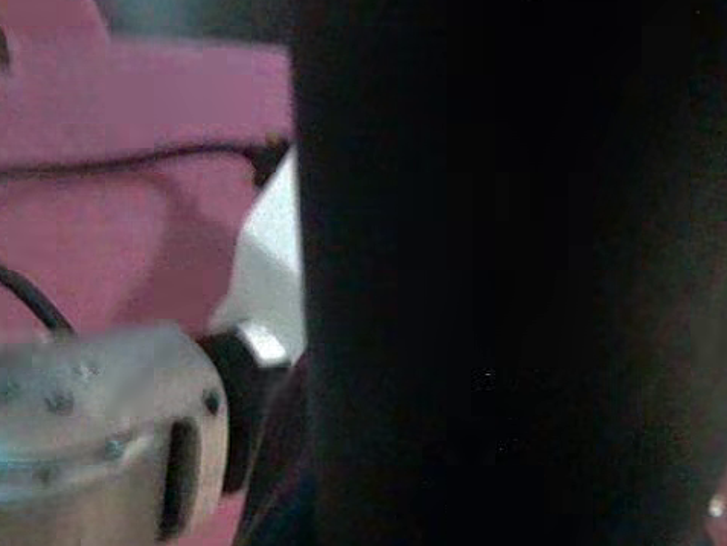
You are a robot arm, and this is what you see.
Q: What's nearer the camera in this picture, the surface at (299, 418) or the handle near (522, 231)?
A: The handle near (522, 231).
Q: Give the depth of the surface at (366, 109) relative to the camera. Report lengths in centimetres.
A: 4.9 cm.
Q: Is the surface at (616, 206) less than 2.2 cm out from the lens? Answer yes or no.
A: No.
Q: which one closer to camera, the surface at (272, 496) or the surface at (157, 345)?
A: The surface at (272, 496).
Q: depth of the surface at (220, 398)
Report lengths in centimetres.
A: 14.8 cm.
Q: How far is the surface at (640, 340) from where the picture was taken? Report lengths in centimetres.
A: 5.0 cm.
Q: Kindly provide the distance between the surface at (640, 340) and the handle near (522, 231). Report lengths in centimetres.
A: 1.4 cm.
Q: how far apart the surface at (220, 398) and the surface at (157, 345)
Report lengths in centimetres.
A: 2.0 cm.
